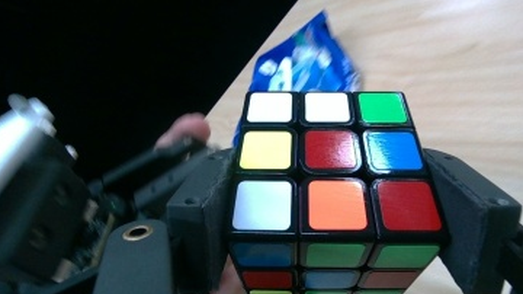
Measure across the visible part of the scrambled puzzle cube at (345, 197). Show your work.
True size ≈ 5.4 cm
Opposite edges: (233, 197), (435, 197)
Size in pixels = 435 − 233 = 202 px
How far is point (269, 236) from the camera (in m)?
0.076
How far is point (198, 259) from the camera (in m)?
0.066
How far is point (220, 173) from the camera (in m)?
0.078
